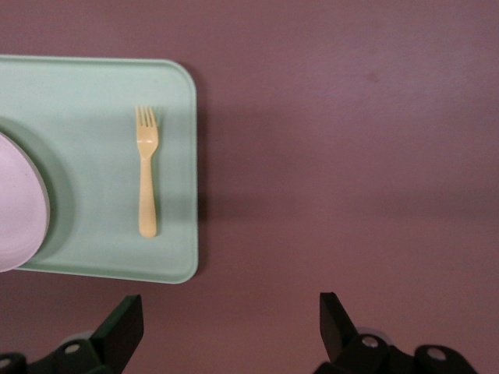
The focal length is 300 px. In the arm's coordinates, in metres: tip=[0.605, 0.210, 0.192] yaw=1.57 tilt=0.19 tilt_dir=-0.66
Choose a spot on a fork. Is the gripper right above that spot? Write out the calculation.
Fork: at (148, 140)
Spot straight below the gripper: (260, 195)
Error right in the image: about -0.125 m
Error up in the image: about 0.064 m
Image right, in the arm's axes = (cos(yaw), sin(yaw)) = (cos(1.57), sin(1.57)) = (0.001, 1.000)
Image up, in the arm's axes = (-sin(yaw), cos(yaw)) = (-1.000, 0.001)
Move = error right * image right + error up * image up = -0.125 * (0.001, 1.000) + 0.064 * (-1.000, 0.001) = (-0.064, -0.125) m
New position = tip + move = (0.605, 0.210) + (-0.064, -0.125) = (0.541, 0.085) m
Length of the move = sqrt((-0.064)^2 + (-0.125)^2) = 0.140 m
Lined up (within 0.02 m)? 0.140 >= 0.02, so no
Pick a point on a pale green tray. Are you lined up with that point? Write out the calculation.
Pale green tray: at (66, 108)
Spot straight below the gripper: (260, 195)
Error right in the image: about -0.220 m
Error up in the image: about 0.101 m
Image right, in the arm's axes = (cos(yaw), sin(yaw)) = (cos(1.57), sin(1.57)) = (0.001, 1.000)
Image up, in the arm's axes = (-sin(yaw), cos(yaw)) = (-1.000, 0.001)
Move = error right * image right + error up * image up = -0.220 * (0.001, 1.000) + 0.101 * (-1.000, 0.001) = (-0.101, -0.220) m
New position = tip + move = (0.605, 0.210) + (-0.101, -0.220) = (0.504, -0.010) m
Length of the move = sqrt((-0.101)^2 + (-0.220)^2) = 0.242 m
Lined up (within 0.02 m)? 0.242 >= 0.02, so no
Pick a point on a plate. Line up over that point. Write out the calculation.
Plate: at (25, 210)
Spot straight below the gripper: (260, 195)
Error right in the image: about -0.298 m
Error up in the image: about -0.023 m
Image right, in the arm's axes = (cos(yaw), sin(yaw)) = (cos(1.57), sin(1.57)) = (0.001, 1.000)
Image up, in the arm's axes = (-sin(yaw), cos(yaw)) = (-1.000, 0.001)
Move = error right * image right + error up * image up = -0.298 * (0.001, 1.000) + (-0.023) * (-1.000, 0.001) = (0.023, -0.298) m
New position = tip + move = (0.605, 0.210) + (0.023, -0.298) = (0.628, -0.088) m
Length of the move = sqrt(0.023^2 + (-0.298)^2) = 0.299 m
Lined up before moving (within 0.02 m)? 0.299 >= 0.02, so no
